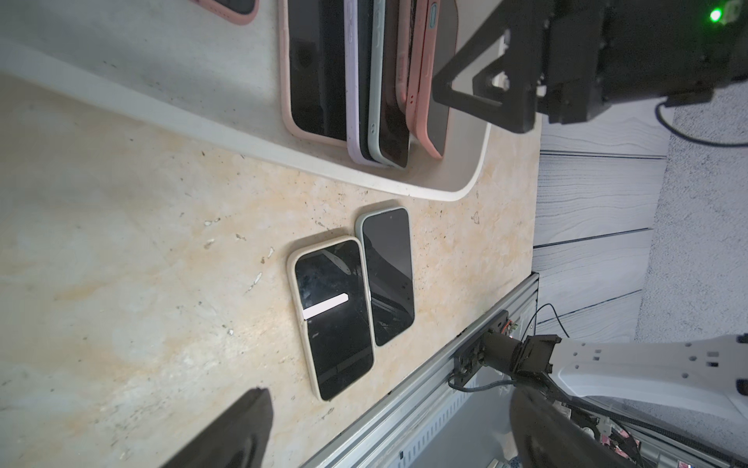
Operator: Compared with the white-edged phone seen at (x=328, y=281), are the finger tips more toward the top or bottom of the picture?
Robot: bottom
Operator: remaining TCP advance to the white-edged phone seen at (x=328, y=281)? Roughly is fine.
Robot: ~14 centimetres
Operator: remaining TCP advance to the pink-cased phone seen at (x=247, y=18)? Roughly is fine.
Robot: ~15 centimetres
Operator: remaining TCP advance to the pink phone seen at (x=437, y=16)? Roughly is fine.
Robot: ~22 centimetres
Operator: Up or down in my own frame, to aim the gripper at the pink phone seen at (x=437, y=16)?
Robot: up
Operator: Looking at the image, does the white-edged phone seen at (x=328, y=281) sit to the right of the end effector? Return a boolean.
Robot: false
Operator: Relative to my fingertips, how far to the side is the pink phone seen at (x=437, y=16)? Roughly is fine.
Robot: right by 5 centimetres
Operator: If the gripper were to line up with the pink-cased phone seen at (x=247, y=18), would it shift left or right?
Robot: left
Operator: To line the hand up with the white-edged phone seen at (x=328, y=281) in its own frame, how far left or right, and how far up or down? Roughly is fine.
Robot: left by 5 centimetres, down by 5 centimetres
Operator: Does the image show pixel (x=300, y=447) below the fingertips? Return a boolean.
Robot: true
